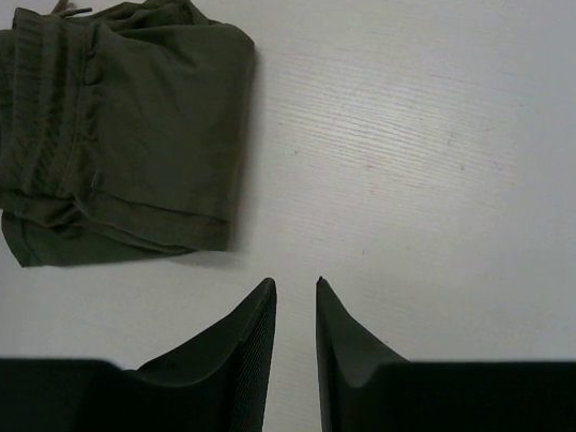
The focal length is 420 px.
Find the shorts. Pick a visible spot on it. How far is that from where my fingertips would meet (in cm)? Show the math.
Where the fingertips would meet: at (292, 287), depth: about 14.9 cm
Shorts: at (109, 128), depth: about 34.0 cm
Ahead = object depth - fingertip depth = 34.0 - 14.9 = 19.1 cm
Right of the fingertips: about -15.7 cm
Down from the fingertips: about -10.8 cm
Total distance = sqrt(ahead^2 + right^2 + down^2) = sqrt(19.1^2 + (-15.7)^2 + (-10.8)^2) = 27.0 cm
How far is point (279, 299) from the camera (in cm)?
37.3
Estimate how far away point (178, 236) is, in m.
0.324
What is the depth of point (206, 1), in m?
0.390
